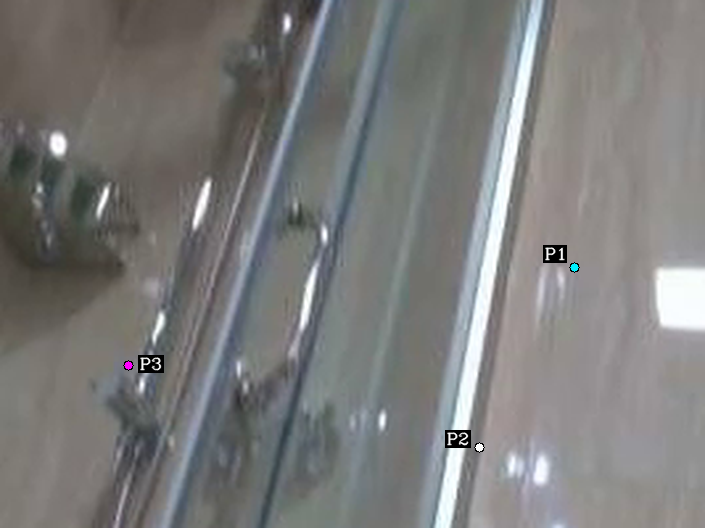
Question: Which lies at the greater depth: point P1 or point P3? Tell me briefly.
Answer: point P3

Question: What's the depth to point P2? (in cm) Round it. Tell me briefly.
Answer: Around 110 cm.

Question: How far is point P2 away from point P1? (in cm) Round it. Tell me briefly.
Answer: ~24 cm

